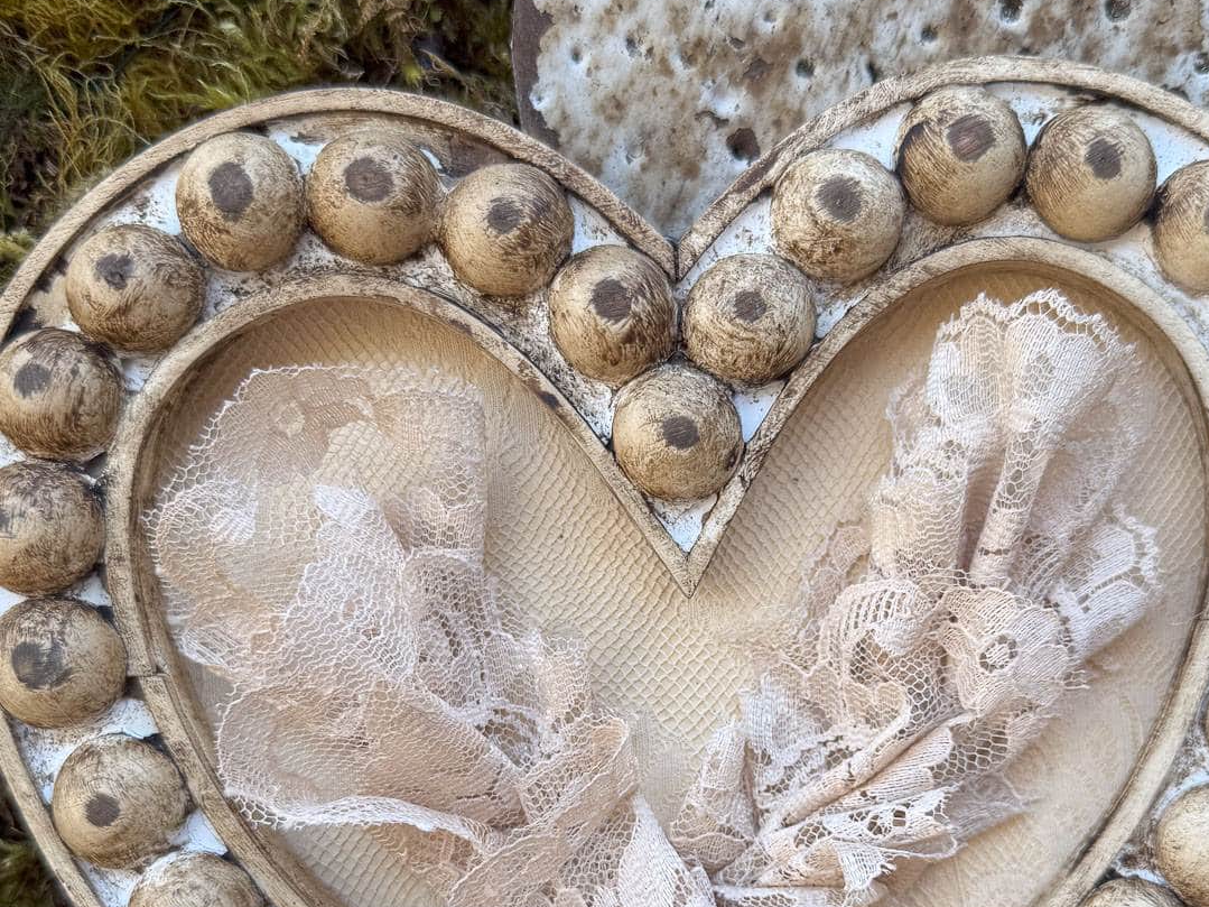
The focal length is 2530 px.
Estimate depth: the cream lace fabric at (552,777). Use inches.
12.1 in.
